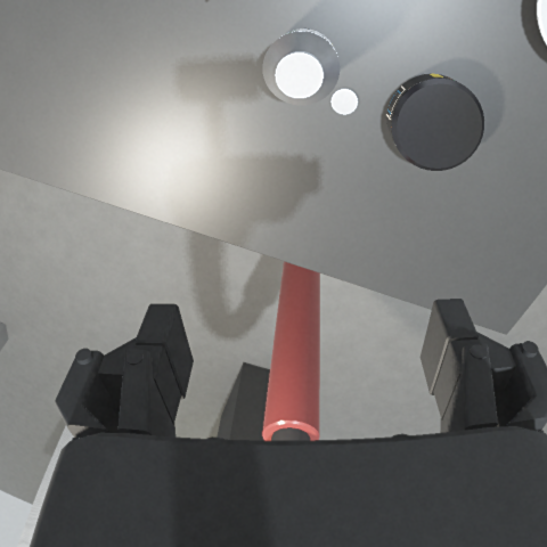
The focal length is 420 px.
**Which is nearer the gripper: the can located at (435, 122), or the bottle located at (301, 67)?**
the bottle

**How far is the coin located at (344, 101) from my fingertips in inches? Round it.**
11 inches

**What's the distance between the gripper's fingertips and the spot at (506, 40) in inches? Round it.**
14 inches

